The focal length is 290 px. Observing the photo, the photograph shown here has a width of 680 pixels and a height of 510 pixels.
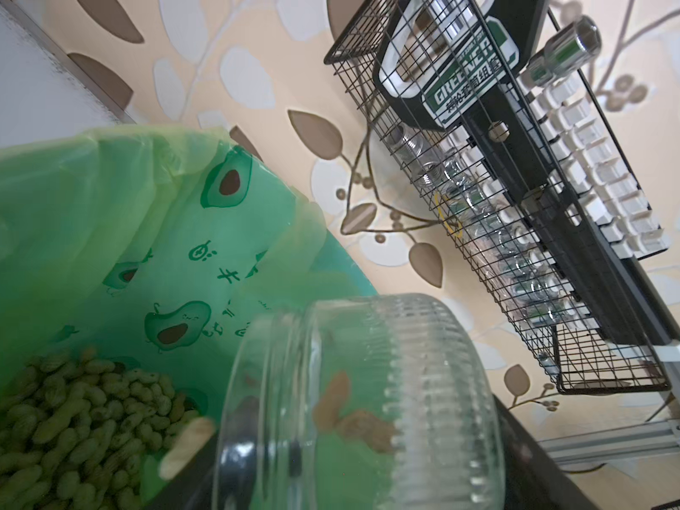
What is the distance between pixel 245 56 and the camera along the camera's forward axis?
0.376m

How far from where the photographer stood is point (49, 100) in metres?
0.408

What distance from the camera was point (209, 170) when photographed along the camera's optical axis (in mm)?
206

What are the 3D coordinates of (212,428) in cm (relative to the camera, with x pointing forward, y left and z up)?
(23.1, 9.6, -12.3)

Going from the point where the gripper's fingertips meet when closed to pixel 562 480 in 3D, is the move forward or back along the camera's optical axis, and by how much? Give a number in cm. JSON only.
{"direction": "back", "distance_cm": 3.8}

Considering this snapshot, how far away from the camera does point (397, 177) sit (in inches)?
15.46

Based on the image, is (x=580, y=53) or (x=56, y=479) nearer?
(x=580, y=53)

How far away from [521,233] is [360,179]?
23.9 cm

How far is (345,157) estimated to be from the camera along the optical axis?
1.329ft

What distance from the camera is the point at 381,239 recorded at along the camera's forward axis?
453 millimetres

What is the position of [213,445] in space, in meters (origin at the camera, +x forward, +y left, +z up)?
(0.075, 0.031, -0.044)

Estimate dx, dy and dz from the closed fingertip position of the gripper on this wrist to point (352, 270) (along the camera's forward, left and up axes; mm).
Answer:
(136, -2, 37)

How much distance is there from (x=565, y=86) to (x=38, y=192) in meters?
0.269

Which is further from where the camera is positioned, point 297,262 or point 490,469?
point 297,262

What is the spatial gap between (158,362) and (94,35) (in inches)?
17.24

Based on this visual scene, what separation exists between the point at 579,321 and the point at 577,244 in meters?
0.082

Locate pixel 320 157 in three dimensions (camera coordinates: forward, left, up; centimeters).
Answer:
(41.6, 2.6, 13.3)

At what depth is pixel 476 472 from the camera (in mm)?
76

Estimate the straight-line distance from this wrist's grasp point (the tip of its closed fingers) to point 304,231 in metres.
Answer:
0.149

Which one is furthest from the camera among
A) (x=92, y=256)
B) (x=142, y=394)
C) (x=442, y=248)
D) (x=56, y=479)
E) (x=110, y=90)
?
(x=110, y=90)

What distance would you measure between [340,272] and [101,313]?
21.8cm

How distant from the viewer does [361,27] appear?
0.599ft

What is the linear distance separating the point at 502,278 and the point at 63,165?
0.308m

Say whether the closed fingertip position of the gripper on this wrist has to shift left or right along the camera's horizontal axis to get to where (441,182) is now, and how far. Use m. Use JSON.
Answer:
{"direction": "right", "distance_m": 0.073}

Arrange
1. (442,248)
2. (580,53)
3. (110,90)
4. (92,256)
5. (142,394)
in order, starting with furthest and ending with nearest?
(110,90)
(442,248)
(142,394)
(92,256)
(580,53)

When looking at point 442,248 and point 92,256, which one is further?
point 442,248

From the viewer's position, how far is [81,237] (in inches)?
6.89
